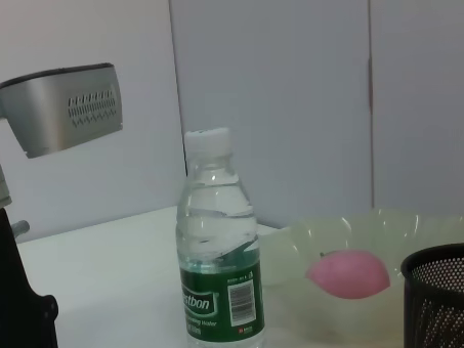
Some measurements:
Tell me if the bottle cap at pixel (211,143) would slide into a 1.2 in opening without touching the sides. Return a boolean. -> true
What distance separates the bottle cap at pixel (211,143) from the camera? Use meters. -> 0.420
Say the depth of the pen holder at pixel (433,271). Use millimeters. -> 363
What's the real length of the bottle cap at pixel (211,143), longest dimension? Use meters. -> 0.030
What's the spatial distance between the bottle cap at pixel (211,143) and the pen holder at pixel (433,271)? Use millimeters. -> 159
